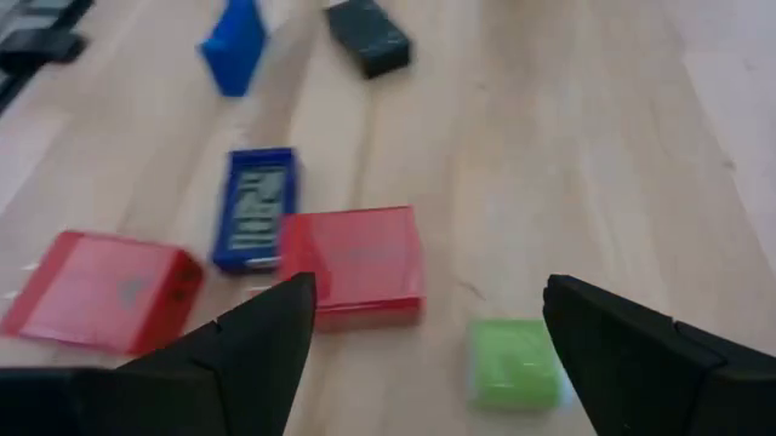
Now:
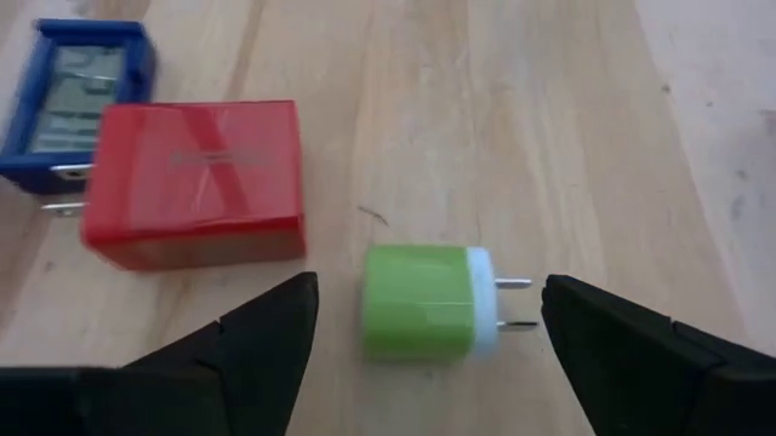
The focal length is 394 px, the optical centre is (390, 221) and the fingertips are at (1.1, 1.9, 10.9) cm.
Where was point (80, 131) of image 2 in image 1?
[259, 231]
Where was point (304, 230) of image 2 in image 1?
[423, 306]
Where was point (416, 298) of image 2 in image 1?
[514, 360]
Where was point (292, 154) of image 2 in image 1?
[414, 249]
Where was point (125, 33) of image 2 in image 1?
[283, 156]
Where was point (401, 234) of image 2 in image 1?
[496, 307]
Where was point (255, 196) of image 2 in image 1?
[387, 282]
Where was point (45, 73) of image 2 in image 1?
[233, 190]
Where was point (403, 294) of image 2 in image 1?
[503, 358]
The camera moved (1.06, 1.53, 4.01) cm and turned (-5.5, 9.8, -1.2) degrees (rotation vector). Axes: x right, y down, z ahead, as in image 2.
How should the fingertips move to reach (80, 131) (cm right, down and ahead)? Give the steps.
In image 1: (259, 231)
Lens distortion: small
With the camera's turn undone = (259, 231) rotated by (5.5, -9.8, 1.2) degrees = (179, 189)
Parallax in x = 179 - 80 = 99 px
Pixels from centre = 179 - 390 = -211 px
Depth = (focal length × move right - pixels from centre × move ahead) / parallax = (394 × 1.06 - (-211) × 4.01) / 99 = (417.64 - (-846.11)) / 99 = 1263.75 / 99 = 12.8 cm
Right of the camera = (x - centre x) × depth / focal length = (80 - 390) × 12.8 / 394 = -10.1 cm
Down from the camera = (y - centre y) × depth / focal length = (131 - 221) × 12.8 / 394 = -2.9 cm
From the fingertips = (right, down, depth) - fingertips = (-10.1, -2.9, 12.8) - (1.1, 1.9, 10.9) = (-11.2, -4.8, 1.9) cm
Would closing now pinch that exact spot? no
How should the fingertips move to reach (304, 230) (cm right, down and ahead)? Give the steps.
In image 1: (423, 306)
Lens distortion: small
With the camera's turn undone = (423, 306) rotated by (5.5, -9.8, 1.2) degrees = (354, 267)
Parallax in x = 354 - 304 = 50 px
Pixels from centre = 354 - 390 = -36 px
Depth = (focal length × move right - pixels from centre × move ahead) / parallax = (394 × 1.06 - (-36) × 4.01) / 50 = (417.64 - (-144.36)) / 50 = 562 / 50 = 11.2 cm
Right of the camera = (x - centre x) × depth / focal length = (304 - 390) × 11.2 / 394 = -2.4 cm
Down from the camera = (y - centre y) × depth / focal length = (230 - 221) × 11.2 / 394 = 0.3 cm
From the fingertips = (right, down, depth) - fingertips = (-2.4, 0.3, 11.2) - (1.1, 1.9, 10.9) = (-3.5, -1.6, 0.3) cm
Would closing now pinch that exact spot? maybe
